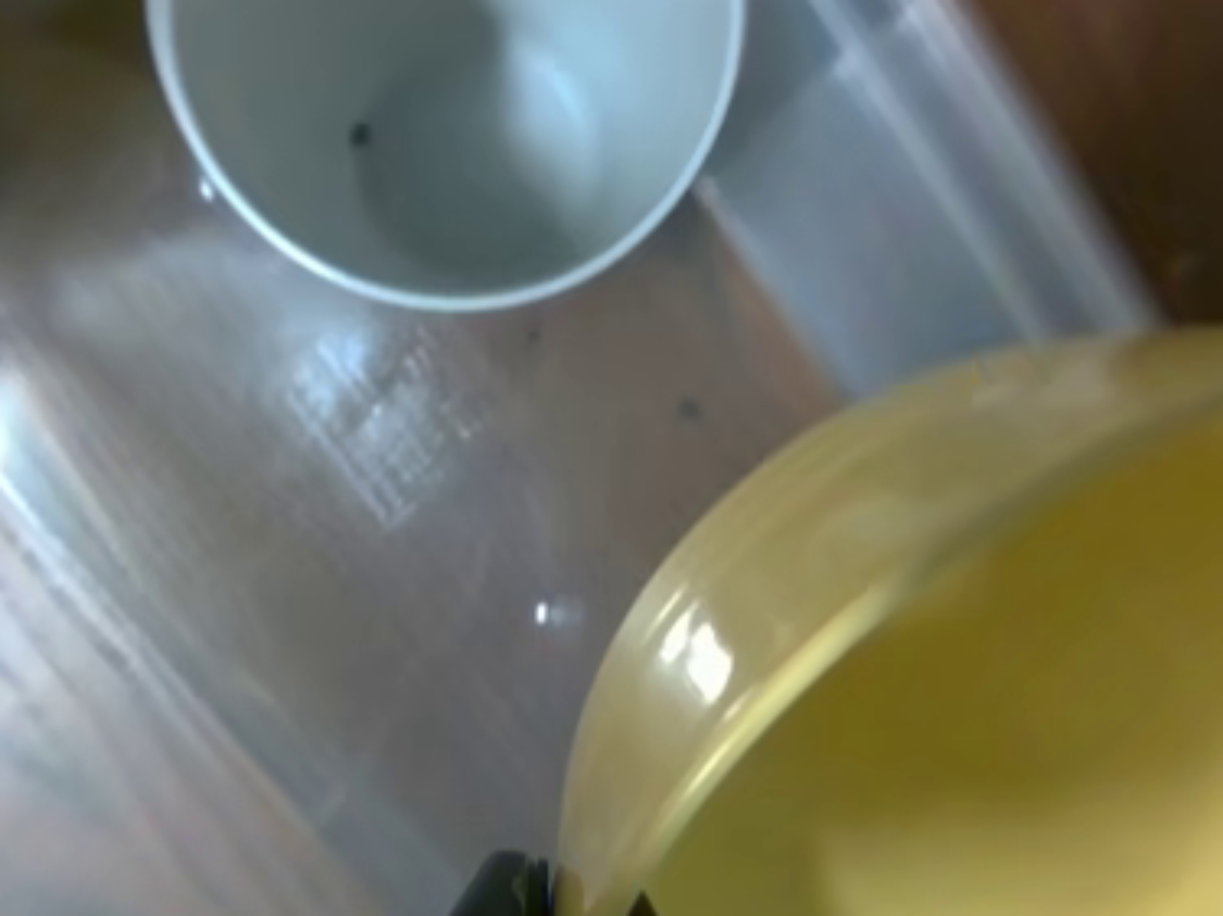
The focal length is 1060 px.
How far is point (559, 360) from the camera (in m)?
0.236
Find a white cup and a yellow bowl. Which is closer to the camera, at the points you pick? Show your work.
White cup: at (448, 118), depth ≈ 22.5 cm
Yellow bowl: at (1087, 764), depth ≈ 10.9 cm
Depths: 10.9 < 22.5
Answer: yellow bowl
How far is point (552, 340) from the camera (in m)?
0.235
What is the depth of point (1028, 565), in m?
0.103
